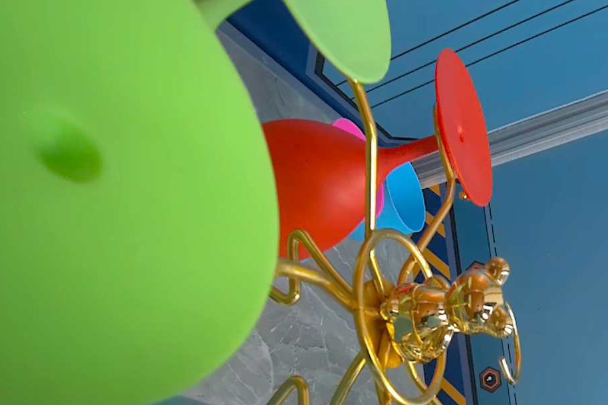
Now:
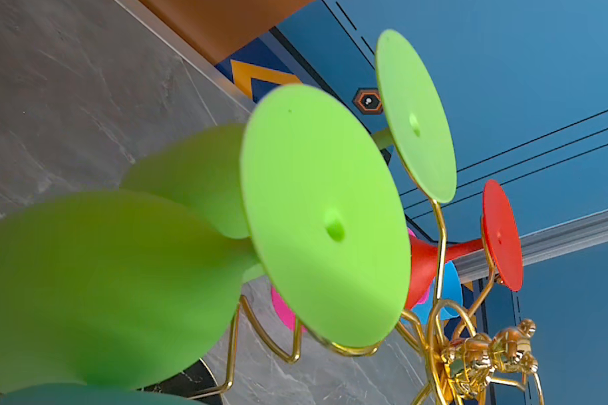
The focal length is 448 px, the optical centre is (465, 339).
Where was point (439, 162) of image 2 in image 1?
[358, 17]
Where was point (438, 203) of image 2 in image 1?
[360, 84]
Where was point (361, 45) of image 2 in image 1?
out of view
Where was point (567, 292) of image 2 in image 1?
[543, 196]
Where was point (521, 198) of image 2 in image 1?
[491, 82]
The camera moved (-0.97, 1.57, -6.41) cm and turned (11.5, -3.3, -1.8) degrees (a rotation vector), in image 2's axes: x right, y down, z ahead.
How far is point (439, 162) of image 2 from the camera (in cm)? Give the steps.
In image 1: (358, 17)
Lens distortion: small, but non-square pixels can throw off triangulation
Depth by eye ≈ 23.0 cm
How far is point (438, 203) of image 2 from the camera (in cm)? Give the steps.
In image 1: (360, 84)
Lens distortion: small, but non-square pixels can throw off triangulation
Depth by eye ≈ 22.6 cm
